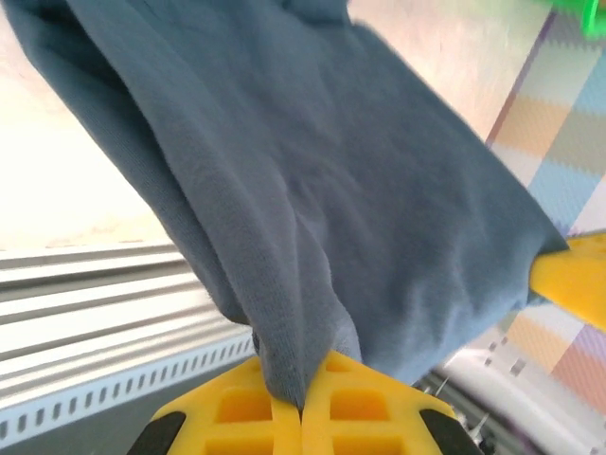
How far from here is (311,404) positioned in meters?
0.065

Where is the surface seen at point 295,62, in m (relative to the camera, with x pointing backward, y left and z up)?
(-0.212, 0.001, 0.095)

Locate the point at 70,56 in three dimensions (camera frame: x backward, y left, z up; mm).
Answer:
(-141, 87, 66)

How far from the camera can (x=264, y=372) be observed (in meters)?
0.072

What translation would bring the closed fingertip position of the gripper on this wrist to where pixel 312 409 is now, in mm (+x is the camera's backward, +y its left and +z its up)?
(29, -2, 4)

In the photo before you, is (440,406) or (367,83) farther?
(367,83)

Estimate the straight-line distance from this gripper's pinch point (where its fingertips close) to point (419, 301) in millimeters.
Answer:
84

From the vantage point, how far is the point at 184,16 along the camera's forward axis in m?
0.184

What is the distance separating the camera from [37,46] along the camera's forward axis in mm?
145

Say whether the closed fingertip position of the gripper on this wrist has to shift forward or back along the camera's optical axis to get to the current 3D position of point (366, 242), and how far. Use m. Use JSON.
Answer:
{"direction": "forward", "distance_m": 0.086}

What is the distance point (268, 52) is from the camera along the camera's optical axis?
20.3cm

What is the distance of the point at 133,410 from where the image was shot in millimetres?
347

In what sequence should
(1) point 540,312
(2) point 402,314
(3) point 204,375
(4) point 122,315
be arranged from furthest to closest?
(1) point 540,312, (3) point 204,375, (4) point 122,315, (2) point 402,314

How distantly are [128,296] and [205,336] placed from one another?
4.23 inches

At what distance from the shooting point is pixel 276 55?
8.11 inches

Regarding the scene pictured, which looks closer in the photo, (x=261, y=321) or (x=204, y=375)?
(x=261, y=321)

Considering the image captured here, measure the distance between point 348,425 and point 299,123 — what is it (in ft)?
0.545

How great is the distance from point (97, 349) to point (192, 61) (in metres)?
0.230

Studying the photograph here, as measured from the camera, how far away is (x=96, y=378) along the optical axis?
11.76 inches

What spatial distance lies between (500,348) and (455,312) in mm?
596

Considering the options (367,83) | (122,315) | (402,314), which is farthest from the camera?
(122,315)

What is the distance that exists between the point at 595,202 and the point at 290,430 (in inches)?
28.30

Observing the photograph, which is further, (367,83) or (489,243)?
(367,83)

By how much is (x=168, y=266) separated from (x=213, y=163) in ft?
0.732

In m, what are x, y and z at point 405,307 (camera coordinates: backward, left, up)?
(-0.156, -0.045, -0.033)

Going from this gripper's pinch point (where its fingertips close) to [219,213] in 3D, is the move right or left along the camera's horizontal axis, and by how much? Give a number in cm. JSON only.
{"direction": "left", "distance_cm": 1.9}

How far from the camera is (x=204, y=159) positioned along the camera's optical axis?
3.62 inches
